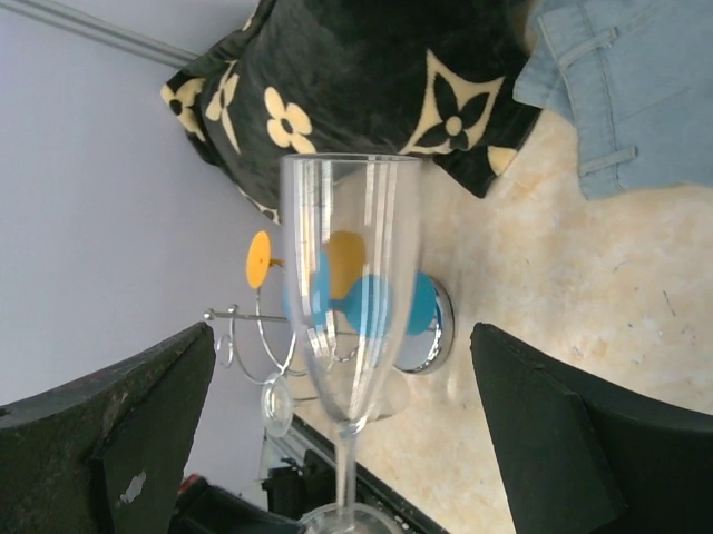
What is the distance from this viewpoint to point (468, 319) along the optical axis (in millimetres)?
576

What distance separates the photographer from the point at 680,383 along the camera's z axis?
374 millimetres

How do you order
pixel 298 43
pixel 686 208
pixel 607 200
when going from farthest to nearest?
pixel 298 43 → pixel 607 200 → pixel 686 208

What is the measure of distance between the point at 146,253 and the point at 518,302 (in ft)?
2.329

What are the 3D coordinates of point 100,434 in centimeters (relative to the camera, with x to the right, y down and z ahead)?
(-4.7, 3.0, 8.0)

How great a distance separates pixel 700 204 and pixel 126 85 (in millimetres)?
914

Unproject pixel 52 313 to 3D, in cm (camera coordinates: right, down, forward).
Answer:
(-55.2, 7.7, 78.5)

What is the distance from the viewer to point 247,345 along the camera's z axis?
1003 millimetres

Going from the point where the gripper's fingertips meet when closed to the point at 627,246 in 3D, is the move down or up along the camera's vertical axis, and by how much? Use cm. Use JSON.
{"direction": "up", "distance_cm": 4.4}

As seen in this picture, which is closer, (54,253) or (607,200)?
(607,200)

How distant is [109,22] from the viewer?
30.74 inches

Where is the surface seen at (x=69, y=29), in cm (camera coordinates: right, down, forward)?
(-50.9, -42.8, 76.6)

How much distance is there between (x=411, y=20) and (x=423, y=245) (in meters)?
0.308

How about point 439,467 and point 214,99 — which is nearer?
point 439,467

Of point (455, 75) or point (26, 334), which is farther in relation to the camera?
point (26, 334)

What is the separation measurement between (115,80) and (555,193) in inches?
31.47

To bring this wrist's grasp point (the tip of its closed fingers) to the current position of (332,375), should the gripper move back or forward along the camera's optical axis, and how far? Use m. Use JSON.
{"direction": "forward", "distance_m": 0.028}

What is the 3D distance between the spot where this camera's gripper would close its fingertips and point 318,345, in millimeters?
27

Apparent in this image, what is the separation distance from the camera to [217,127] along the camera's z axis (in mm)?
806

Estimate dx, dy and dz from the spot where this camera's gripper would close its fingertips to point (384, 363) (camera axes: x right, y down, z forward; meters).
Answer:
(0.015, 0.018, 0.030)

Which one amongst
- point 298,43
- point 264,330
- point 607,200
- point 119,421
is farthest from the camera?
point 264,330

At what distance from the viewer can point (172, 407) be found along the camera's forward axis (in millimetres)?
112

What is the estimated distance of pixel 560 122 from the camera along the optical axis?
0.495 m

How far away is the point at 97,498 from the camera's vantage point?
7.9 cm

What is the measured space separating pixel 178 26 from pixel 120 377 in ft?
2.824

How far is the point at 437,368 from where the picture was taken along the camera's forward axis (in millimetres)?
612

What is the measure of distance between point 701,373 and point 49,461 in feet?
1.485
